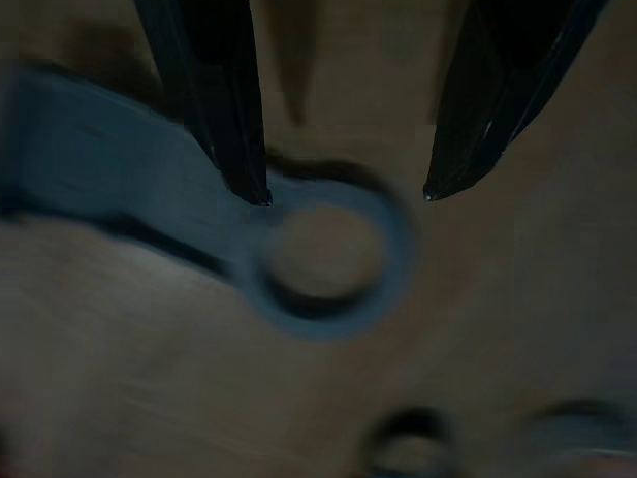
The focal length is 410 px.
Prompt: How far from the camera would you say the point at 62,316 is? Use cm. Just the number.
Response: 16.5

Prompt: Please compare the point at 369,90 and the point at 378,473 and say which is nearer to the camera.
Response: point at 369,90

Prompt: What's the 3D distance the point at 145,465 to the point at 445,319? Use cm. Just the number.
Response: 17.0

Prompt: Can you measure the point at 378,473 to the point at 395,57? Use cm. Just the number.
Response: 20.8

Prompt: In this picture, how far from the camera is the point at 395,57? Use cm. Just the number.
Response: 13.6

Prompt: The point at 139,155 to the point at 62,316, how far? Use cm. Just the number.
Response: 8.0

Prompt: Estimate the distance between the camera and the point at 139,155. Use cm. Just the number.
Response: 13.7

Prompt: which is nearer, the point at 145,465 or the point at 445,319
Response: point at 445,319

